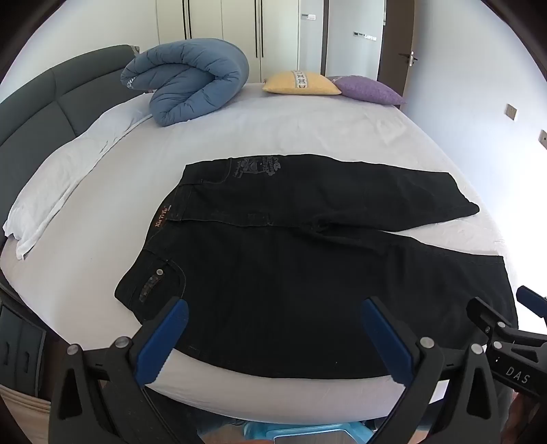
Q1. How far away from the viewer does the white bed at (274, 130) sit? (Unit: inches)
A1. about 27.0 inches

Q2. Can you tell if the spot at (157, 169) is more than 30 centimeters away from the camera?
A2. yes

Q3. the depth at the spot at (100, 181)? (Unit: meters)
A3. about 0.530 meters

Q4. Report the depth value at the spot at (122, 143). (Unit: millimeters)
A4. about 724 millimeters

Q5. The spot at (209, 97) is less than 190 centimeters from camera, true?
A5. yes

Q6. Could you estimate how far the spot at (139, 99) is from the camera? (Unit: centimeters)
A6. about 98.6 centimeters

